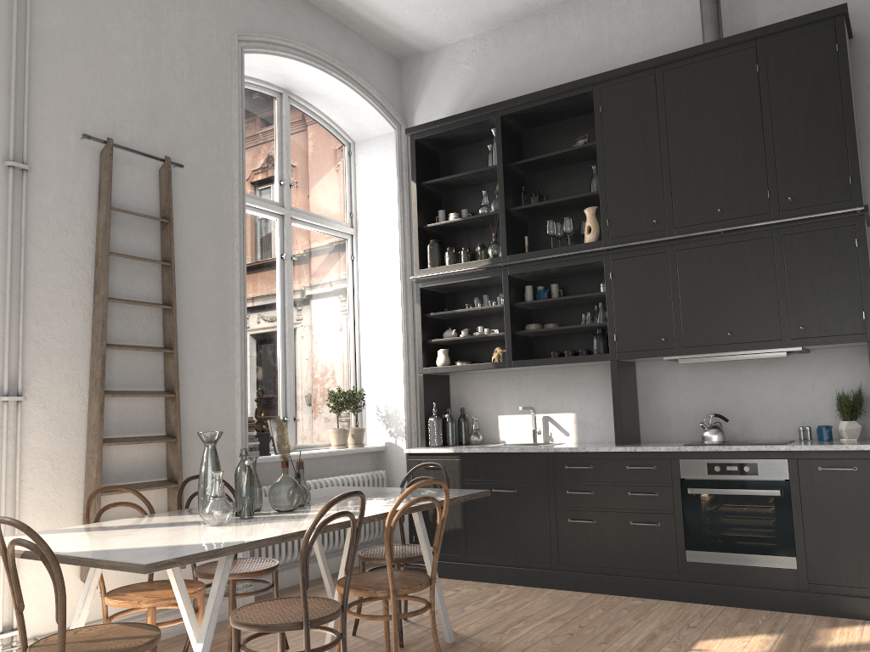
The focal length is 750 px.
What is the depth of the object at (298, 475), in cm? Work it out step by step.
Edges: (299, 451), (309, 502)
Physical size ~ 25.4 cm
Apparent size = sqrt((309 - 299)**2 + (502 - 451)**2) = 52 px
Distance from the camera = focal length * physical size / apparent size = 750 * 25.4 / 52 = 366.3 cm
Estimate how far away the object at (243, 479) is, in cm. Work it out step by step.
Edges: (244, 449), (245, 518)
Physical size ~ 31.6 cm
Apparent size = sqrt((245 - 244)**2 + (518 - 449)**2) = 69 px
Distance from the camera = focal length * physical size / apparent size = 750 * 31.6 / 69 = 343.5 cm
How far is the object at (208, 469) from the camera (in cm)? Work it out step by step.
Edges: (202, 431), (202, 517)
Physical size ~ 39.1 cm
Apparent size = 517 - 431 = 86 px
Distance from the camera = focal length * physical size / apparent size = 750 * 39.1 / 86 = 341.0 cm
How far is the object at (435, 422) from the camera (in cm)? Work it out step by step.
Edges: (434, 403), (436, 446)
Physical size ~ 34.7 cm
Apparent size = sqrt((436 - 434)**2 + (446 - 403)**2) = 43 px
Distance from the camera = focal length * physical size / apparent size = 750 * 34.7 / 43 = 605.2 cm
